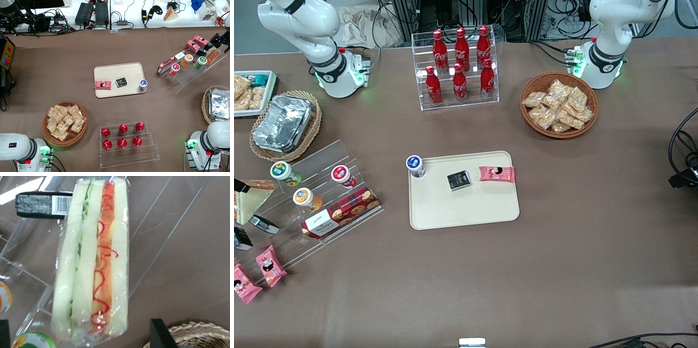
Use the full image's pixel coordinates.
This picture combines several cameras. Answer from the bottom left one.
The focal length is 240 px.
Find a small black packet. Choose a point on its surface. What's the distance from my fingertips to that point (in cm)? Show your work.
Where the fingertips would meet: pixel (82, 321), depth ≈ 15.5 cm
Small black packet: pixel (42, 204), depth ≈ 25.0 cm
Ahead = object depth - fingertip depth = 25.0 - 15.5 = 9.5 cm
Right of the fingertips ≈ -4.7 cm
Down from the fingertips ≈ -9.0 cm
Distance = √(ahead² + right² + down²) = √(9.5² + (-4.7)² + (-9.0)²) = 13.9 cm
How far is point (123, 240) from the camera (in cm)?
18.9
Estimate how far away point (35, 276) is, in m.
0.413
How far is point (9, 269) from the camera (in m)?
0.412
